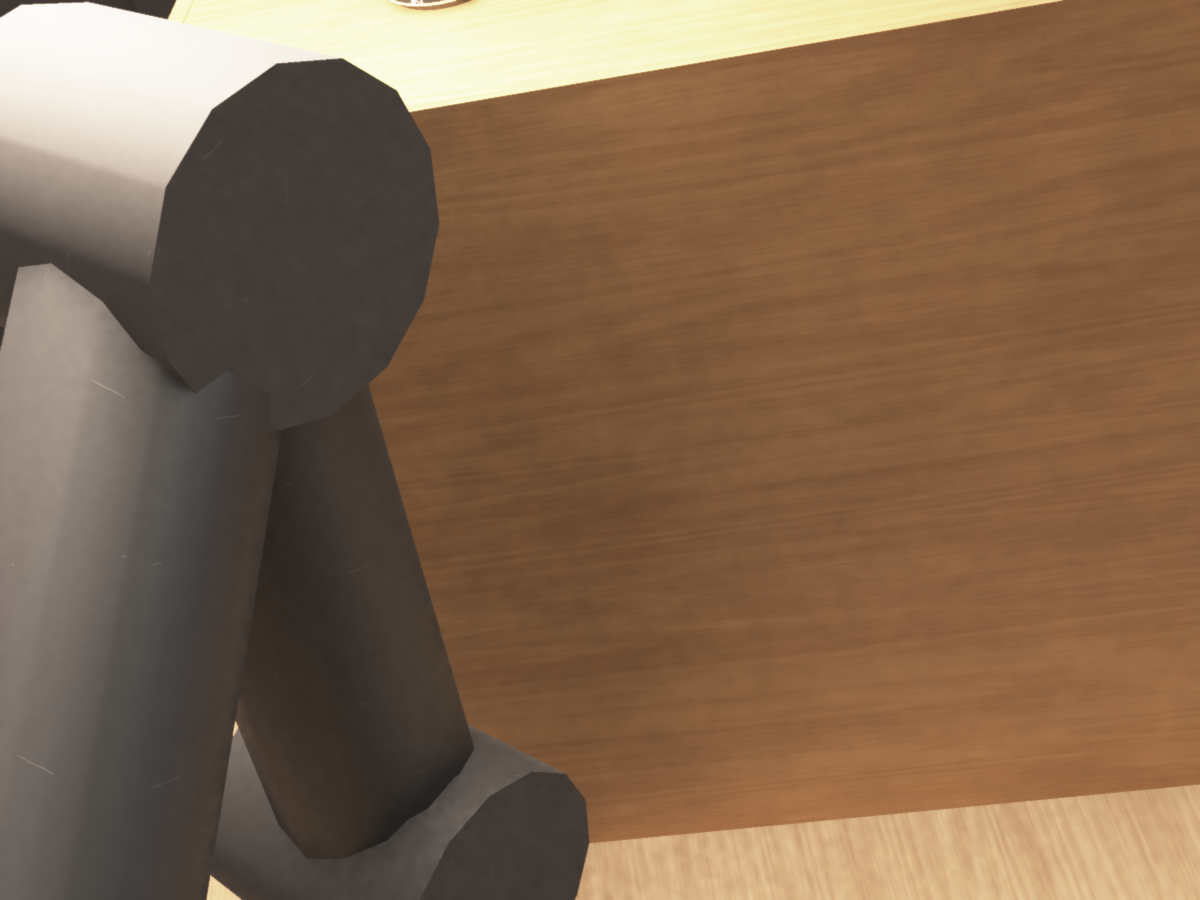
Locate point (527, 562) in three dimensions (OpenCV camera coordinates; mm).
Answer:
(-32, 49, 727)

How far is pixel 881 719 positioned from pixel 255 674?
34.5 cm

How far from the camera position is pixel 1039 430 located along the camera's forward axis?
2.188 feet

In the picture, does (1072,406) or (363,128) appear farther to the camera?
(1072,406)

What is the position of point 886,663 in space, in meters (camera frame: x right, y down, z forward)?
(0.131, 0.098, 0.764)

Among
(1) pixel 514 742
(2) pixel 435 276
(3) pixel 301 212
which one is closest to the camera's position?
(3) pixel 301 212

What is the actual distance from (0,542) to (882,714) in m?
0.473

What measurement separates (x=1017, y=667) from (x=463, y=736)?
0.280m

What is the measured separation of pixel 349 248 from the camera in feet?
1.548

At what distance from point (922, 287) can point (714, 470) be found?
0.120 metres

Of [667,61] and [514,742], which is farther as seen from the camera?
[514,742]

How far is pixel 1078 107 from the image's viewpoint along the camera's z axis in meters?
0.569

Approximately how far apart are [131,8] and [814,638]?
1.191m

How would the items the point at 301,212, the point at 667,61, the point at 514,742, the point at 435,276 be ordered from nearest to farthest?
the point at 301,212, the point at 667,61, the point at 435,276, the point at 514,742

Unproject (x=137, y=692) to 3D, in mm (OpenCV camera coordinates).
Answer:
(-116, 61, 420)

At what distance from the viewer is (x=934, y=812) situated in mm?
837

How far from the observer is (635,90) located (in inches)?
22.44

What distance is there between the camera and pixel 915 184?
59.2 centimetres

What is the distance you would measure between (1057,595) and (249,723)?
0.357m

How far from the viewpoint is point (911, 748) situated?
0.805 metres

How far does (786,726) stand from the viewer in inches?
31.37

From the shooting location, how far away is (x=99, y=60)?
45.5cm

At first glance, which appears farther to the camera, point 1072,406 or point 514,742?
point 514,742
